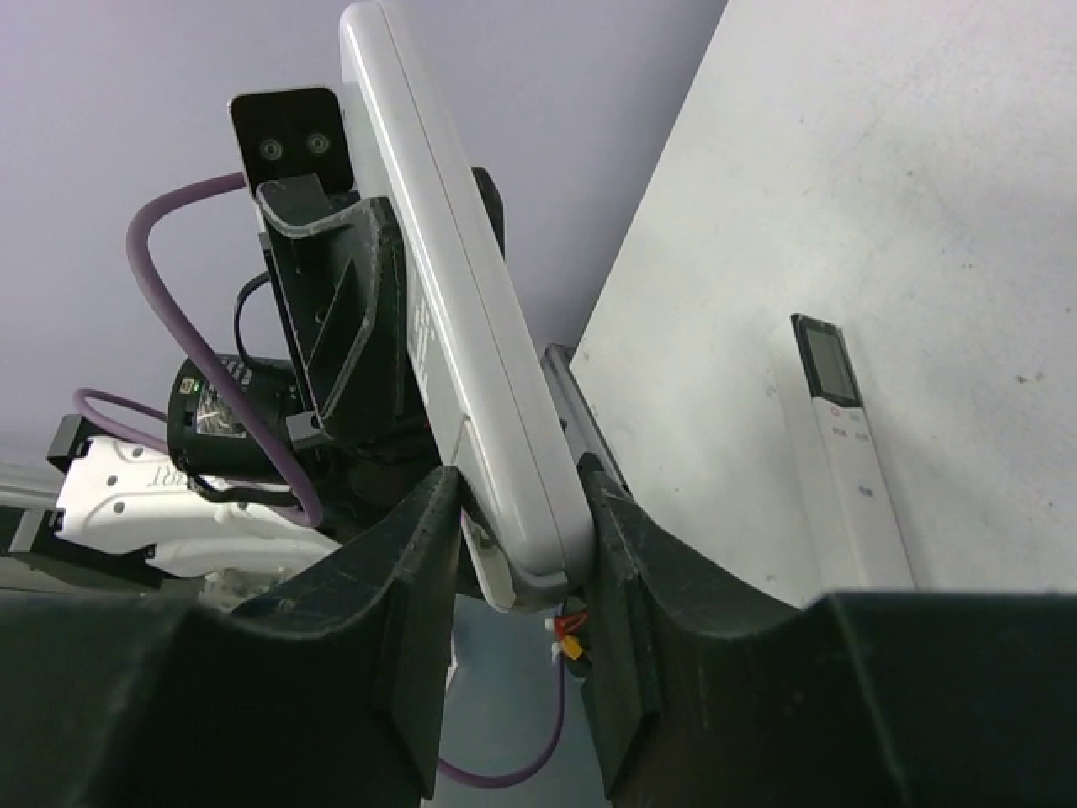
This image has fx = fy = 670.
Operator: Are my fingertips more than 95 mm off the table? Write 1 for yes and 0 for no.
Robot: 1.
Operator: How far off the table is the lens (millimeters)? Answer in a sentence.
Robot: The camera is at 250 mm.
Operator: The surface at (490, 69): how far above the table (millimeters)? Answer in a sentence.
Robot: Its height is 159 mm.
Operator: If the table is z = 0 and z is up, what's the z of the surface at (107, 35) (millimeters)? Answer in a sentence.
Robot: It's 453 mm up.
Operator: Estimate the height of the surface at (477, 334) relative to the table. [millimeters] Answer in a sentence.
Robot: Its height is 223 mm.
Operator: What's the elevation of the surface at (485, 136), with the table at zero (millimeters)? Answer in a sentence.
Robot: It's 144 mm up.
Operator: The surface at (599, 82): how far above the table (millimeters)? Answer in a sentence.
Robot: Its height is 61 mm.
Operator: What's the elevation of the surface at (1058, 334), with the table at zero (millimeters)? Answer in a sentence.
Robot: It's 0 mm up.
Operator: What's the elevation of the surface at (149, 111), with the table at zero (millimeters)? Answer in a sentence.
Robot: It's 420 mm up.
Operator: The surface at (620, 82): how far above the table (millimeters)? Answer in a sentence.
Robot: Its height is 42 mm.
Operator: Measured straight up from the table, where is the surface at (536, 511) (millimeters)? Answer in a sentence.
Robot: Its height is 210 mm.
